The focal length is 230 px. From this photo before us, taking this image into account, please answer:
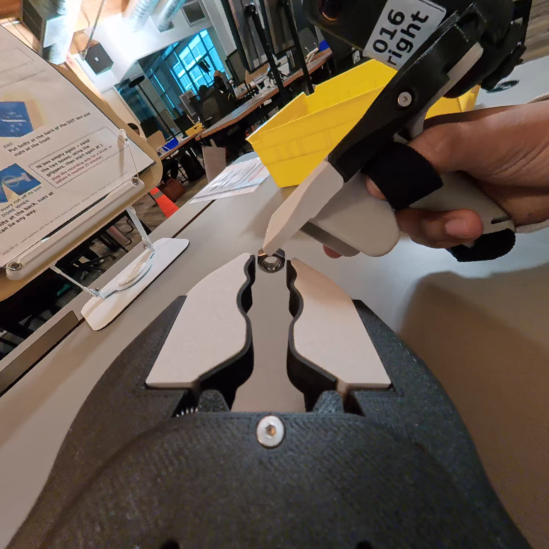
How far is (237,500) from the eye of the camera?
0.041 meters

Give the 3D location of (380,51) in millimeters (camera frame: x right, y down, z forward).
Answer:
(68, -143, 147)

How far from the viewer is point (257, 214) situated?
0.419 metres

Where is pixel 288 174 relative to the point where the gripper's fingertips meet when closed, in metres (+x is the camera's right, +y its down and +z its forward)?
(0.027, -0.169, 0.268)

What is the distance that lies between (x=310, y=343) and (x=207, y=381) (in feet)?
0.109

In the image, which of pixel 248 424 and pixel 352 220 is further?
pixel 352 220

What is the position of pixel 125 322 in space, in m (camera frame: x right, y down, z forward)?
(-0.233, 0.075, 0.361)

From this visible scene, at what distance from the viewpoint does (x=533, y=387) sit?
119 millimetres

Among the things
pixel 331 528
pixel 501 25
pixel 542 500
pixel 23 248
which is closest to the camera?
pixel 331 528

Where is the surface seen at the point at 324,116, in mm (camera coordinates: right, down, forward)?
(65, -205, 299)

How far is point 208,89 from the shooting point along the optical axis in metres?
3.239

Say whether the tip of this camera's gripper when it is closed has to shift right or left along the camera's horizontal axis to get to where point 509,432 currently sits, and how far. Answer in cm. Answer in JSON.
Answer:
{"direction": "right", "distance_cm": 11.6}

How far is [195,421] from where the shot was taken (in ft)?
0.169

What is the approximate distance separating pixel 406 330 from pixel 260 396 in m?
0.120

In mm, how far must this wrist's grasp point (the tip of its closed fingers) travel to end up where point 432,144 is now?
95

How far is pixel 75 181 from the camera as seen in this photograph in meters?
0.333

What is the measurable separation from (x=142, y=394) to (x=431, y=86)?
0.151 m

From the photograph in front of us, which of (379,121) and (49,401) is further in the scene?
(49,401)

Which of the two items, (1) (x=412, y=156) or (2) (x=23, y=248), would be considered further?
(2) (x=23, y=248)

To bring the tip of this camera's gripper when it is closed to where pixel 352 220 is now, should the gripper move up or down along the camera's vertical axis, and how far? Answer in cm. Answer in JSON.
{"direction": "up", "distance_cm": 1.9}

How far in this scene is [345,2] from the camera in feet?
0.428

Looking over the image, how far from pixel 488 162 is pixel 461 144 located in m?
0.020

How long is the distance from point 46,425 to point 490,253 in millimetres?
467

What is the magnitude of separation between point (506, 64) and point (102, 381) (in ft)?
0.795

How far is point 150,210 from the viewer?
15.028 ft

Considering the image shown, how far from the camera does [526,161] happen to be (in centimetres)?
10.5

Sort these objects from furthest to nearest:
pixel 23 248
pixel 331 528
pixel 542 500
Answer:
1. pixel 23 248
2. pixel 542 500
3. pixel 331 528
